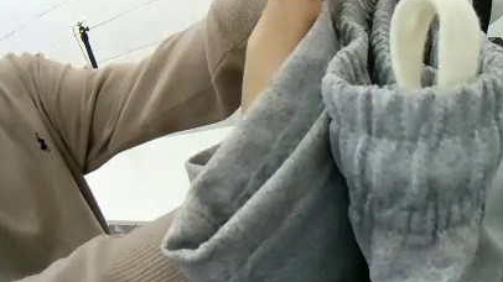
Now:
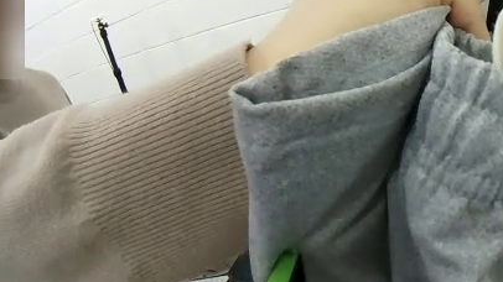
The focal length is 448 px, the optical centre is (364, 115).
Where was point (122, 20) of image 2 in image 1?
[103, 23]
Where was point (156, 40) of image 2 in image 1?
[138, 43]
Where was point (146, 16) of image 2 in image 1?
[128, 19]
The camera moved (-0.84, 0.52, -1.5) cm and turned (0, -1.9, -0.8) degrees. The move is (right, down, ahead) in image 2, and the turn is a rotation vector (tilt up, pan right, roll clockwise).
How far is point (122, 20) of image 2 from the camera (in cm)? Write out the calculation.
In image 1: (103, 23)
Lens distortion: too large to triangulate
Estimated depth ≈ 202.5 cm
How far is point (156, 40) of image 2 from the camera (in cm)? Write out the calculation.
In image 1: (138, 43)
Lens distortion: too large to triangulate
Estimated depth ≈ 202.1 cm
